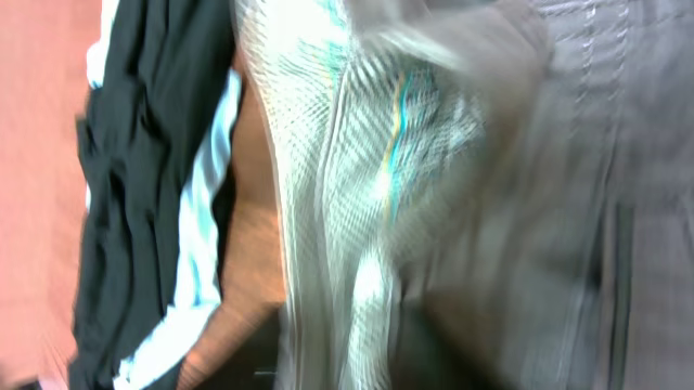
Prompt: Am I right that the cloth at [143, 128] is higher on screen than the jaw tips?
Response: Yes.

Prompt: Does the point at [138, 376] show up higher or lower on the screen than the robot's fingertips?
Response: The point at [138, 376] is lower in the image.

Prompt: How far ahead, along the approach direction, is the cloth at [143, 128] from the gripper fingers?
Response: Ignoring sideways offset, the cloth at [143, 128] is ahead of the fingertips along the gripper's pointing direction by 26 centimeters.

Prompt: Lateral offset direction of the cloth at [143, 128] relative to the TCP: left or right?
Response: Relative to the gripper, the cloth at [143, 128] is on the left.

